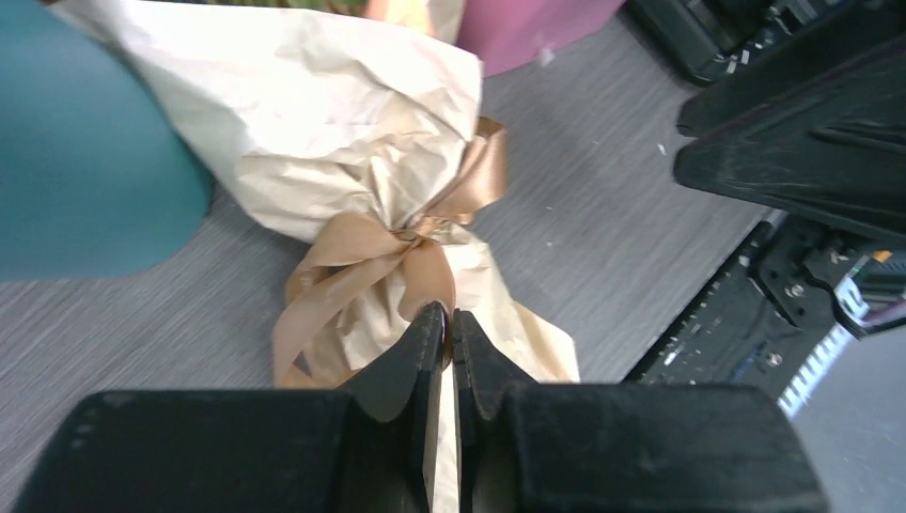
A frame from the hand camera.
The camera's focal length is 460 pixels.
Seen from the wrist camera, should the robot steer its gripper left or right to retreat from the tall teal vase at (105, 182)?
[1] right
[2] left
[1]

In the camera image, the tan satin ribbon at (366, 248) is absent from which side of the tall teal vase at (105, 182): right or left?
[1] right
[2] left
[2]

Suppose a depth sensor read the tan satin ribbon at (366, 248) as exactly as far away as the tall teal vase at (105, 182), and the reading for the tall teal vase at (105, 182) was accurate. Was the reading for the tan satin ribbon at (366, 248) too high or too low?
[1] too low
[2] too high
[1]

